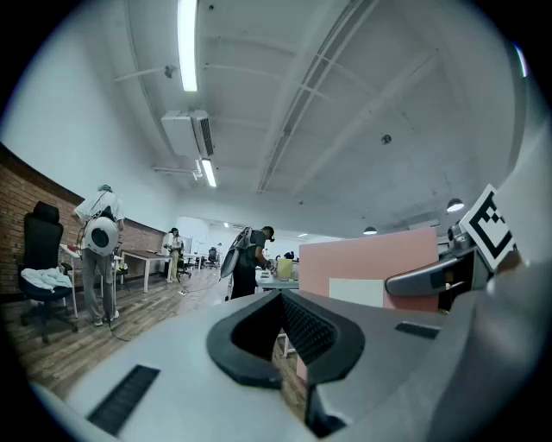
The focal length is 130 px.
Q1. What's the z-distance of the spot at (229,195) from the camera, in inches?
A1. 176.9 in

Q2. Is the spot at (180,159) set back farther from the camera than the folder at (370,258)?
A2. yes

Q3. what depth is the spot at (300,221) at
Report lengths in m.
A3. 5.015 m

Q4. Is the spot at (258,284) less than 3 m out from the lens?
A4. yes

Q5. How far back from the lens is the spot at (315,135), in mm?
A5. 2375 mm

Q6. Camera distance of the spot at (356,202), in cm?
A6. 478.8 cm

